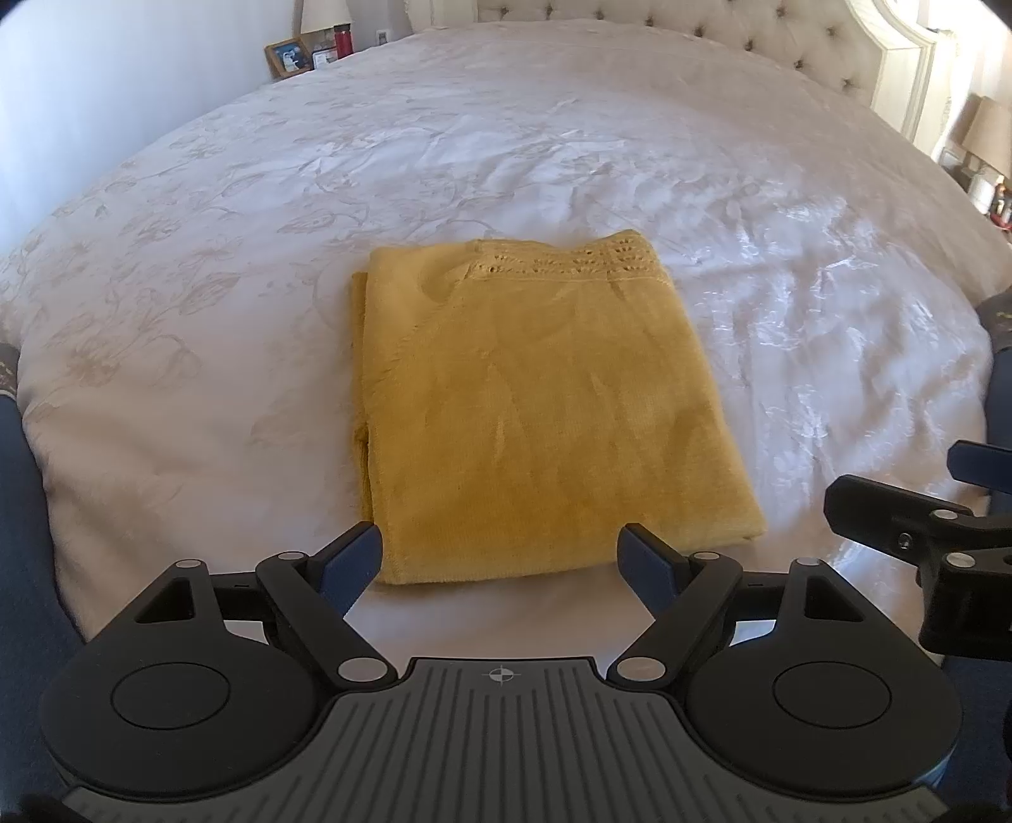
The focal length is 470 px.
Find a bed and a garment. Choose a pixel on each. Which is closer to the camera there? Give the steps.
Bed: pixel (252, 252), depth ≈ 36.4 cm
Garment: pixel (538, 405), depth ≈ 23.4 cm
Depths: 23.4 < 36.4
Closer to the camera: garment
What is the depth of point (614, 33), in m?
0.866
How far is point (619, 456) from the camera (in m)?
0.218
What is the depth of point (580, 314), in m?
0.269
